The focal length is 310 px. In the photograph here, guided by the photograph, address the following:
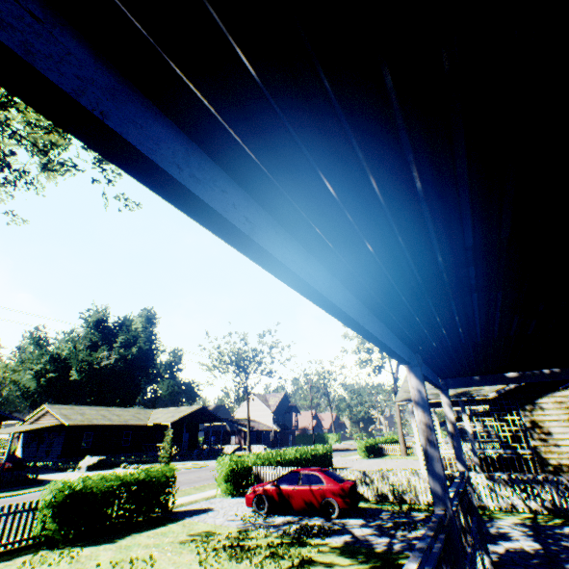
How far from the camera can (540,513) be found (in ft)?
40.5

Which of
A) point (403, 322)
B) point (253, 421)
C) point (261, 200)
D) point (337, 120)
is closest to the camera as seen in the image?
point (337, 120)

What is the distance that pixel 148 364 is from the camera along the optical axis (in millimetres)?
60367

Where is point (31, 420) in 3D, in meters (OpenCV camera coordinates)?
(-31.60, 16.87, 37.71)

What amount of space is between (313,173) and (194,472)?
32.2 meters

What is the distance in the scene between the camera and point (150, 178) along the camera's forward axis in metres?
1.33

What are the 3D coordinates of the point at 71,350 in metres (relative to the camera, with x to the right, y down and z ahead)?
(-40.13, 12.43, 57.11)

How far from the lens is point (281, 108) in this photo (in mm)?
1377

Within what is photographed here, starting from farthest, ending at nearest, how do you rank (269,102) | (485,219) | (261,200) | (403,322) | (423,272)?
(403,322)
(423,272)
(485,219)
(261,200)
(269,102)

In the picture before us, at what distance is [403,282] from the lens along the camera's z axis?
312 cm

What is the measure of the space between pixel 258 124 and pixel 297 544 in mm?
12004

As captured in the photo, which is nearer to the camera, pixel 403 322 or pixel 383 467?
pixel 403 322

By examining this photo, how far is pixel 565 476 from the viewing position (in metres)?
13.6

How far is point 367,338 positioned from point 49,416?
45.6 m

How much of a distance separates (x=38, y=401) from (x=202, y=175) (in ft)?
249

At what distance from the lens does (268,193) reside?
1.87 m

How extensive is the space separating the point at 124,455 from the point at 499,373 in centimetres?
4339

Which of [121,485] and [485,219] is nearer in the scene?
[485,219]

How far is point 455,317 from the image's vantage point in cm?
419

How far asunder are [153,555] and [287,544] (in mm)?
3956

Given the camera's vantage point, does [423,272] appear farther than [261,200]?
Yes

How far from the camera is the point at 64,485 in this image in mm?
10229

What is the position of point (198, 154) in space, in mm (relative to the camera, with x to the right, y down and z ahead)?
(-430, -655, 1531)
